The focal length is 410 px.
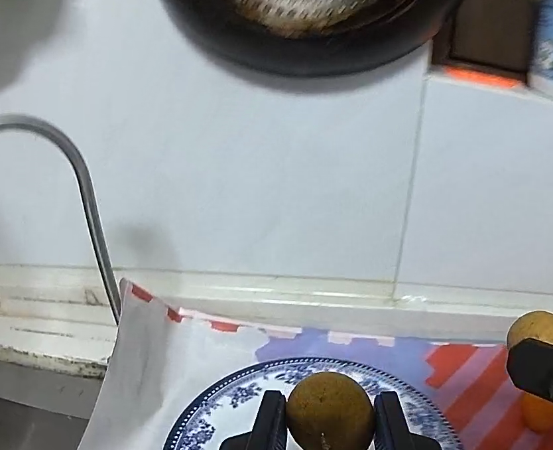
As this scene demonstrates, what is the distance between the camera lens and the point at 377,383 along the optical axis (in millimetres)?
307

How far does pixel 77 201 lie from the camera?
0.36 meters

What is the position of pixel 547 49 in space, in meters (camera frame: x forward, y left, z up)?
(0.264, -0.214, 0.160)

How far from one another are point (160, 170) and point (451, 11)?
0.852ft

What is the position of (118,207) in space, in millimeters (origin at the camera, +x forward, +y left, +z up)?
(360, 147, 21)

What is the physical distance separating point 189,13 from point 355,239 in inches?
8.91

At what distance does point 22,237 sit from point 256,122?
28.9 centimetres

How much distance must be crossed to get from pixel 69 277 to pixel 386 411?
39.6cm

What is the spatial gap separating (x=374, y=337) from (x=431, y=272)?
0.262 ft

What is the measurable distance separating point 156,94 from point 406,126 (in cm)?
19.7

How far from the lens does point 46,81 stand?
0.31 meters

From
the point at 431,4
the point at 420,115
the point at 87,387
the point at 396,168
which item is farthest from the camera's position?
the point at 87,387

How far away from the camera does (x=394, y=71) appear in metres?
0.28

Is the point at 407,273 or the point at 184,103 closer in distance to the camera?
the point at 184,103

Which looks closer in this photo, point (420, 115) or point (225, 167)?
point (420, 115)

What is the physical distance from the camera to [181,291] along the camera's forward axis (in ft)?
1.25

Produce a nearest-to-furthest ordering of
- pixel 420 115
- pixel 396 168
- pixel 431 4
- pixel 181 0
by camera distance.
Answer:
pixel 431 4
pixel 181 0
pixel 420 115
pixel 396 168

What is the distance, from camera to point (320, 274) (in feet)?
1.20

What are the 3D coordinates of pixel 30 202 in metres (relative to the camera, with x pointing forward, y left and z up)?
(0.370, 0.256, 0.034)

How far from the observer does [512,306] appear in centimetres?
34.4

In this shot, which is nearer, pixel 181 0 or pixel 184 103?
pixel 181 0

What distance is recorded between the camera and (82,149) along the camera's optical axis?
13.33 inches

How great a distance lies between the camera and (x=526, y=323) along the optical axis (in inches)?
4.96
